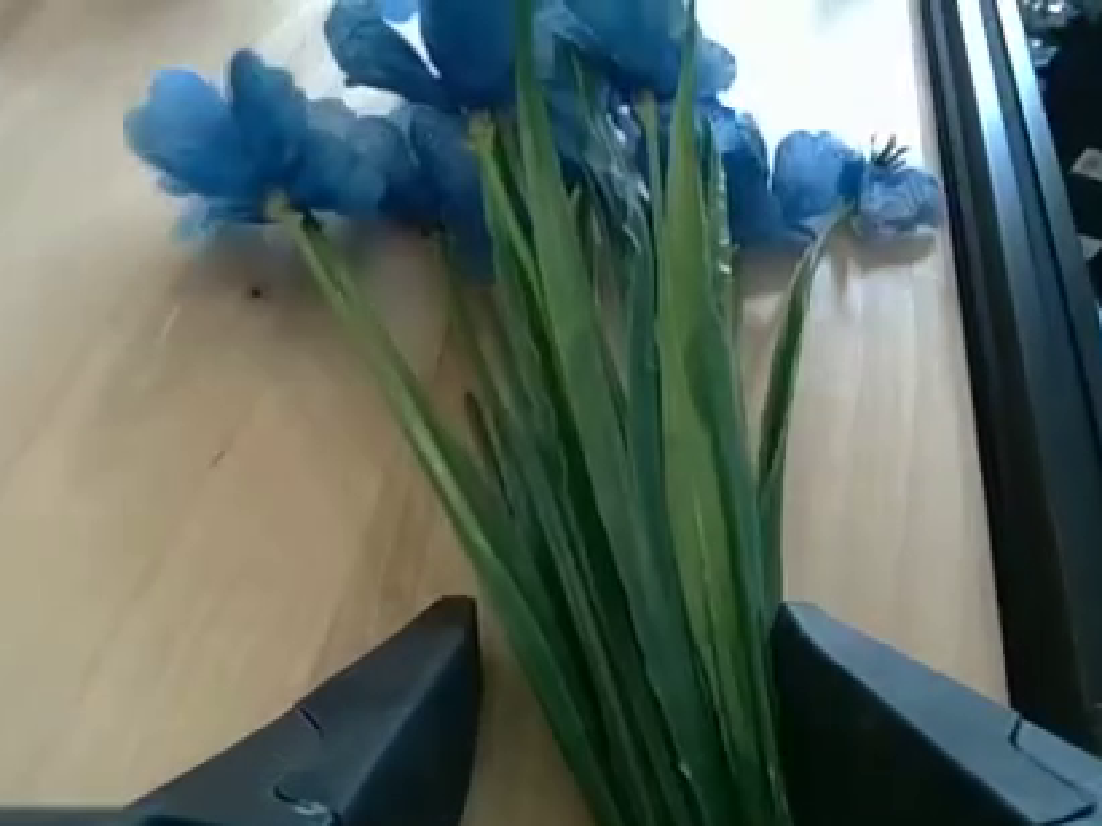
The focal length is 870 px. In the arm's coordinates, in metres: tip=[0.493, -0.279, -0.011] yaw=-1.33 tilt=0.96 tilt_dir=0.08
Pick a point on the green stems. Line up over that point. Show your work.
Green stems: pixel (631, 725)
Where the gripper would land: (597, 643)
Gap right in the picture ≈ 0.001 m
Gap up in the picture ≈ -0.014 m
Picture right, in the arm's axes = (cos(yaw), sin(yaw)) = (cos(-1.33), sin(-1.33)) = (0.238, -0.971)
Picture up, in the arm's axes = (-sin(yaw), cos(yaw)) = (0.971, 0.238)
Move = gap right × picture right + gap up × picture up = 0.001 × (0.238, -0.971) + (-0.014) × (0.971, 0.238) = (-0.013, -0.004) m
Goal = tip + move = (0.493, -0.279) + (-0.013, -0.004) = (0.480, -0.283) m
Distance to move = √((-0.013)² + (-0.004)²) = 0.014 m
Lined up already (within 0.02 m)? 0.014 < 0.02, so yes
